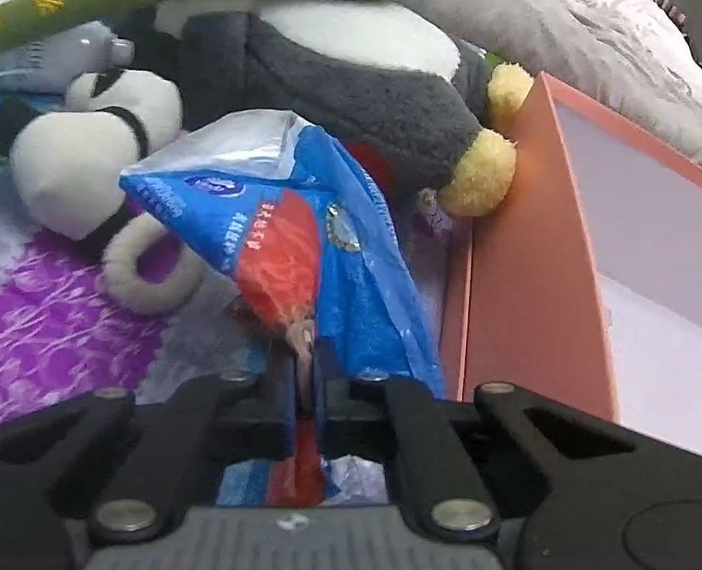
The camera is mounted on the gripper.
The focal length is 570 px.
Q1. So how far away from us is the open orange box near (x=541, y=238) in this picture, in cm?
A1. 24.2 centimetres.

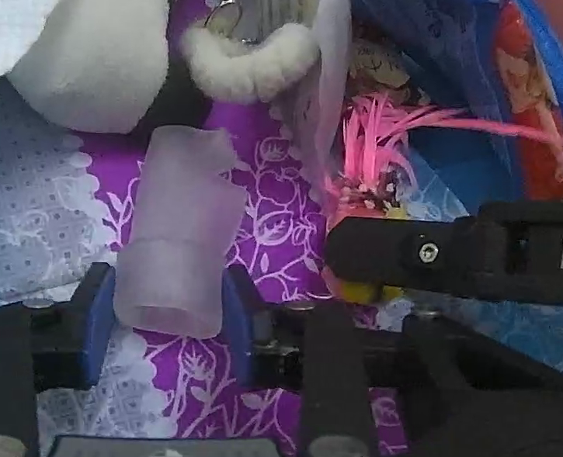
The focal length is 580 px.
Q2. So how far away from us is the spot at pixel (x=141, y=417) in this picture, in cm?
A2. 15.6 centimetres.

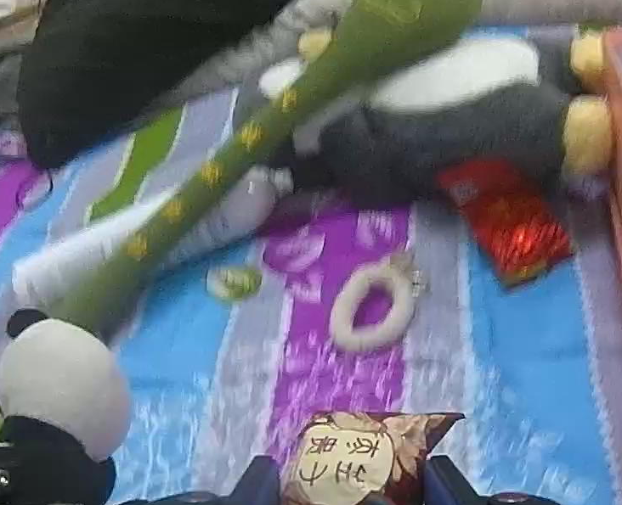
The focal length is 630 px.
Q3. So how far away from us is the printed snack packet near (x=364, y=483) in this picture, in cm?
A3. 13.5 centimetres.

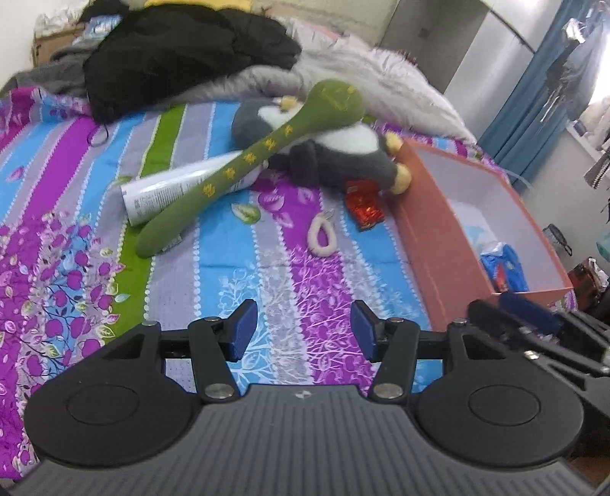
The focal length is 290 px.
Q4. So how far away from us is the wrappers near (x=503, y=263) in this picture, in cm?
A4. 44.8 centimetres.

